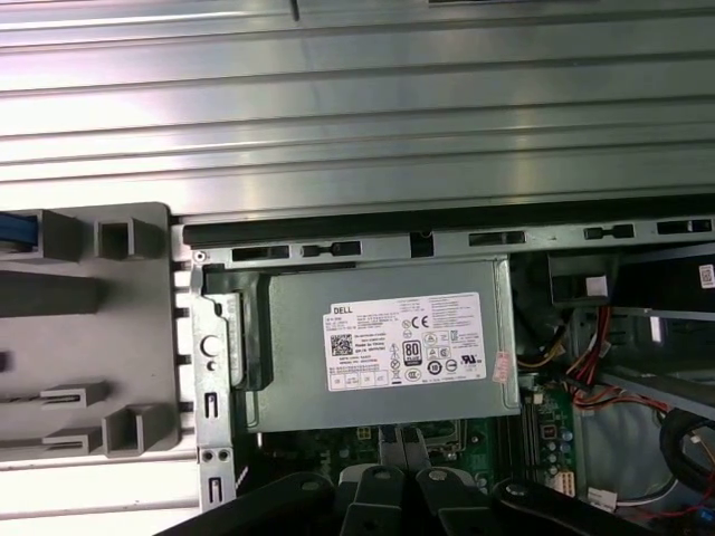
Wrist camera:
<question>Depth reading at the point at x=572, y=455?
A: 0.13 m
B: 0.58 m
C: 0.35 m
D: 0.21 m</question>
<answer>C</answer>
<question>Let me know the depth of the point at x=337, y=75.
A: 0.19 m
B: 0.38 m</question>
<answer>B</answer>
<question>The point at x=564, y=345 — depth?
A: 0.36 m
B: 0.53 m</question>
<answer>A</answer>
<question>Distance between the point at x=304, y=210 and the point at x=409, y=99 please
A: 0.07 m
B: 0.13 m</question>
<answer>B</answer>
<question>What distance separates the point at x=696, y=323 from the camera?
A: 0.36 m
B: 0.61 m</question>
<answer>A</answer>
